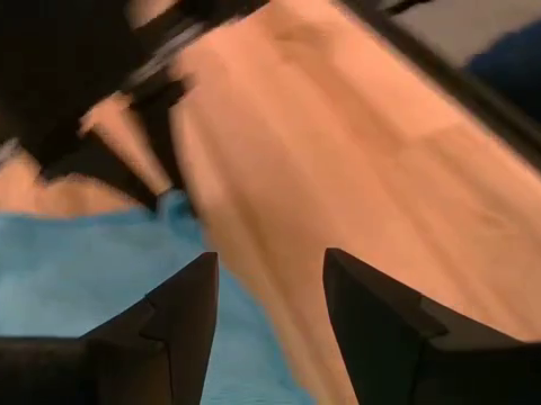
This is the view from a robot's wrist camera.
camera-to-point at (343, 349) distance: 9 cm.
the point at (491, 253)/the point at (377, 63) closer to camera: The point at (491, 253).
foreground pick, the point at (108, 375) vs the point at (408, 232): The point at (108, 375).
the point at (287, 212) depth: 21 cm.
